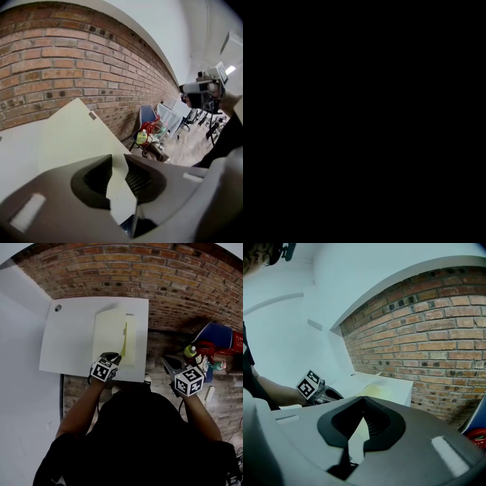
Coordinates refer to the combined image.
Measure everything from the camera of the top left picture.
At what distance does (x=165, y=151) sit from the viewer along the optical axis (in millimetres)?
1370

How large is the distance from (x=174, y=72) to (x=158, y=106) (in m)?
0.740

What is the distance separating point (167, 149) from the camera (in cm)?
141.7

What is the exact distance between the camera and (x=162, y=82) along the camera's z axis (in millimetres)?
1137

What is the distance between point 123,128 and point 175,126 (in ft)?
3.586

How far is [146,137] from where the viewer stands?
77.5cm

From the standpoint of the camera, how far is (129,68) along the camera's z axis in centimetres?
54.8

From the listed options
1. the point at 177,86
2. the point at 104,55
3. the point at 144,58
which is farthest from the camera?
the point at 177,86

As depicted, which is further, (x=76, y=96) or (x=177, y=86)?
(x=177, y=86)

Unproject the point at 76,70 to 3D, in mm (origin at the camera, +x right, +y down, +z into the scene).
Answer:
(-251, -300, 314)

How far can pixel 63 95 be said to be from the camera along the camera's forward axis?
339 mm

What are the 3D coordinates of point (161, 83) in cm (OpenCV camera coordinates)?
(74.0, -68.7, 113.7)

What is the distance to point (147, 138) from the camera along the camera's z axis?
2.596 ft

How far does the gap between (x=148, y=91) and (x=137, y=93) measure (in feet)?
0.914

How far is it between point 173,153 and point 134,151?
98.6 cm

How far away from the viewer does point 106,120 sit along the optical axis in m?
0.736

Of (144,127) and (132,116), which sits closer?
(144,127)
